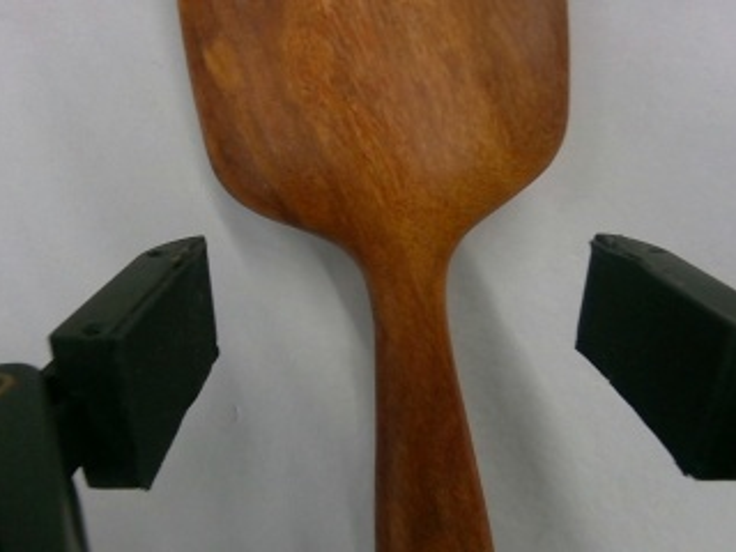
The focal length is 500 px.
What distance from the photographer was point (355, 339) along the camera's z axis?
139mm

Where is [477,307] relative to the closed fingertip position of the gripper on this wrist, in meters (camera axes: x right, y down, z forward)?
(0.023, 0.002, 0.029)

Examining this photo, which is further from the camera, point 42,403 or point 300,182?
point 300,182

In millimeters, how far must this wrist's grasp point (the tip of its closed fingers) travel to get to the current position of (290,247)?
42

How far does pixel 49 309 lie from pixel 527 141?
0.421 ft

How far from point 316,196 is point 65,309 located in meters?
0.088

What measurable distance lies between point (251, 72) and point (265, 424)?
0.092m

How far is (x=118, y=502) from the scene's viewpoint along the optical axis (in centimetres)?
13.4

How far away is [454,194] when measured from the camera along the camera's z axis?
0.091 meters

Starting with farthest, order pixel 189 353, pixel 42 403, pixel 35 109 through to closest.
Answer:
1. pixel 35 109
2. pixel 189 353
3. pixel 42 403

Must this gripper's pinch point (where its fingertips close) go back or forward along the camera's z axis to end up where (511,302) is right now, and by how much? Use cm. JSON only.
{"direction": "forward", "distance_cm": 3.0}

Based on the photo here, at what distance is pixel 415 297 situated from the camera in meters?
0.093

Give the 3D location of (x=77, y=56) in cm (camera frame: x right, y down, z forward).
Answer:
(-8.0, -6.0, 13.6)

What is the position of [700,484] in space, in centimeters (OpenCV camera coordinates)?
(9.6, 6.0, 14.4)

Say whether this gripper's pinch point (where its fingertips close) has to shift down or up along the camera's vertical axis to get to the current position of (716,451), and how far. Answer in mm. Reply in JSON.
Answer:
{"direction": "down", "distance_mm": 19}

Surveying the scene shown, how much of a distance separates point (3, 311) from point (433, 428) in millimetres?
120

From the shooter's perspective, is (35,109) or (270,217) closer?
(270,217)

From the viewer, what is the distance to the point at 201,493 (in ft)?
0.447

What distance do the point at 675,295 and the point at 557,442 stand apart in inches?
3.13

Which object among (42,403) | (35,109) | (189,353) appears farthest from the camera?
(35,109)

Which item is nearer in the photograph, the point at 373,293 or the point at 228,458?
the point at 373,293

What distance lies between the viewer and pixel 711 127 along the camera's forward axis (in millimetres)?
147

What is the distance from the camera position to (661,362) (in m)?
0.080

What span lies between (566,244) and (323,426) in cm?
8.6

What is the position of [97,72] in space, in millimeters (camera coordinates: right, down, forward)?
(-74, -56, 136)

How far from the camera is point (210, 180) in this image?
0.451ft

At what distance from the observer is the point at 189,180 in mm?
137
